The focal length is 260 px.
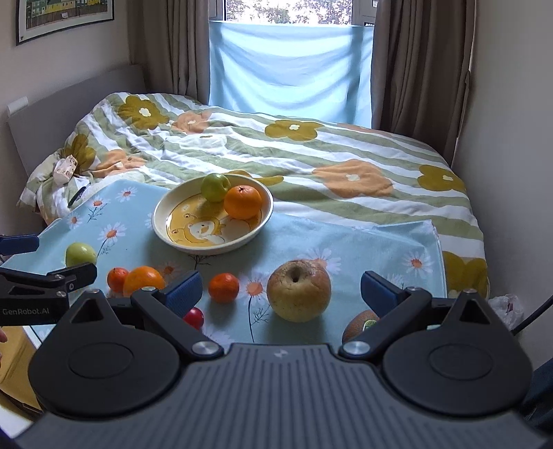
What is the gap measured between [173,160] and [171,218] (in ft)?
2.312

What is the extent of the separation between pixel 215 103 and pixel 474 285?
188.8 centimetres

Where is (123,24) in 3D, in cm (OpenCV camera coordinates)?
(-113.8, -137.6, 123.1)

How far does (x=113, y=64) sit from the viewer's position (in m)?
1.313

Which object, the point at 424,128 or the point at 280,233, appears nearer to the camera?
the point at 280,233

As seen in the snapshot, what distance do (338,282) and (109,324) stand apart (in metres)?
0.311

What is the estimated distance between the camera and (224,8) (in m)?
1.326

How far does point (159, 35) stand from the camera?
1.324 m

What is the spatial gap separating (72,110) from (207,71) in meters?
0.955

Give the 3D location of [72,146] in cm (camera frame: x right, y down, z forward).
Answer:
(-106.9, -34.5, 97.4)

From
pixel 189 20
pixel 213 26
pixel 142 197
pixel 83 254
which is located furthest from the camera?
pixel 213 26

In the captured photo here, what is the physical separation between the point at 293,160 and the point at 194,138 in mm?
516

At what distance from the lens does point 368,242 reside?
15.45 inches

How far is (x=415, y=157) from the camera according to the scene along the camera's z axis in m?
1.060

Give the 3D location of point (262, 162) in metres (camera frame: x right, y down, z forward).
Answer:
(-0.068, -0.198, 0.986)

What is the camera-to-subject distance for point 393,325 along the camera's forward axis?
0.066 meters

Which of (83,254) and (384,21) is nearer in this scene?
(83,254)

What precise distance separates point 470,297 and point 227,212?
1.242 feet

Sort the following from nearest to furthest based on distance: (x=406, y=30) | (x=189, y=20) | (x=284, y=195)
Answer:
(x=284, y=195) → (x=406, y=30) → (x=189, y=20)

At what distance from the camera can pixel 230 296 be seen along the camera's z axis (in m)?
0.294

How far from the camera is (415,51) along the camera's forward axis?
103.5 cm

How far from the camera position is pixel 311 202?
0.785 metres

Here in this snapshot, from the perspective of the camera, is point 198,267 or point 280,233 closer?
point 198,267
